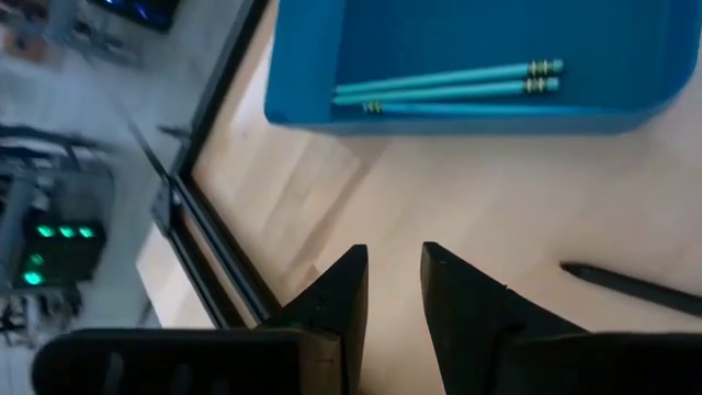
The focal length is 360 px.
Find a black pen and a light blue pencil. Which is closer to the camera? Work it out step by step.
Black pen: at (666, 296), depth ≈ 17.4 cm
Light blue pencil: at (542, 67), depth ≈ 21.6 cm
Compare the depths: 17.4 < 21.6
Closer to the camera: black pen
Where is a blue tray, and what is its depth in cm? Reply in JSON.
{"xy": [625, 42], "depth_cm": 19.9}
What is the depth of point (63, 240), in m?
2.618
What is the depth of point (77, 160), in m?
2.945
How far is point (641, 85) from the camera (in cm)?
19.2
